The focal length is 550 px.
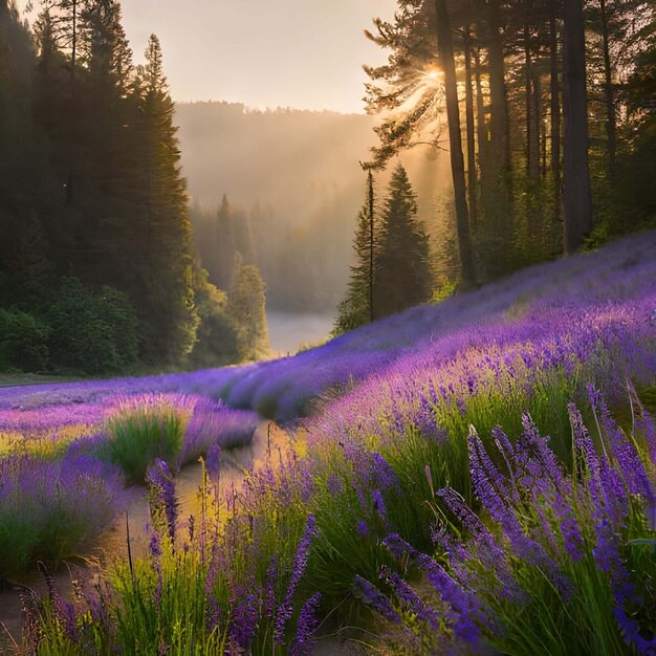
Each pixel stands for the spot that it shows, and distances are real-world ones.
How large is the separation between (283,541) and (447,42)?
18.9 meters

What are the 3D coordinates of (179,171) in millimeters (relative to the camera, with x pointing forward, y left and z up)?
(39844, 10742, 11349)

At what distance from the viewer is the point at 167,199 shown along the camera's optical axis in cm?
3759

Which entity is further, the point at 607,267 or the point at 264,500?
the point at 607,267

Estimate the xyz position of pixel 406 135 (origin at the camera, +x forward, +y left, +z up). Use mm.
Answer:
(19953, -2832, 6976)

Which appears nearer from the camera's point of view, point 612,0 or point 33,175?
point 612,0

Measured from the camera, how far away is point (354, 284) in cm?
3147

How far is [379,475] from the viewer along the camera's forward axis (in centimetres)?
272

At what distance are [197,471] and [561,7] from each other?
2490 centimetres

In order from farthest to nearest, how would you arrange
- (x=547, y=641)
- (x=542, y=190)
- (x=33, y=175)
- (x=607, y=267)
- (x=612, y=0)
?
(x=33, y=175) → (x=612, y=0) → (x=542, y=190) → (x=607, y=267) → (x=547, y=641)

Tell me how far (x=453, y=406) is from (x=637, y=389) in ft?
3.59

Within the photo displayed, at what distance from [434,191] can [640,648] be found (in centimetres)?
7518

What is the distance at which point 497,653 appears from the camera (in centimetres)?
147

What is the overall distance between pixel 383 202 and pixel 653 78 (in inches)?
736

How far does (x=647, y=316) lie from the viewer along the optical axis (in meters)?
4.19

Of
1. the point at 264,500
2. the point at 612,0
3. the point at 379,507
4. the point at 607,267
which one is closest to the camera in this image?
the point at 379,507

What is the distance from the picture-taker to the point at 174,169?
3925 centimetres

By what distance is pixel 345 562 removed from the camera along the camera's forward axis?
2578mm

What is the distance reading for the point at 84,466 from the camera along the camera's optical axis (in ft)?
16.0

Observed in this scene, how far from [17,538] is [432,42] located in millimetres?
23041

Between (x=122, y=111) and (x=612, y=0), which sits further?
(x=122, y=111)

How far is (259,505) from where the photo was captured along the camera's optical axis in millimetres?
3102

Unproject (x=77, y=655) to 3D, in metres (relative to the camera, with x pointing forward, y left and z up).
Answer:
(1.78, 0.81, -1.06)
